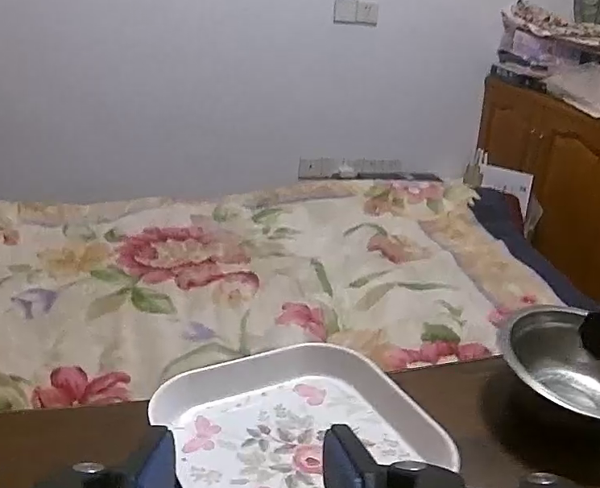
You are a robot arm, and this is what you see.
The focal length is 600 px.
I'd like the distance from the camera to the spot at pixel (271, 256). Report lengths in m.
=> 1.16 meters
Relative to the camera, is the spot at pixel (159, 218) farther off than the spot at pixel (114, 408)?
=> Yes
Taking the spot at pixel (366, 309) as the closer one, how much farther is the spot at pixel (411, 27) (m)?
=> 1.11 meters
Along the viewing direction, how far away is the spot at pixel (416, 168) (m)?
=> 2.38 meters
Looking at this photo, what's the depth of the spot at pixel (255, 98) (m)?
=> 2.08 meters
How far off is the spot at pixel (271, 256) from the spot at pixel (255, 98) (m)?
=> 1.07 meters
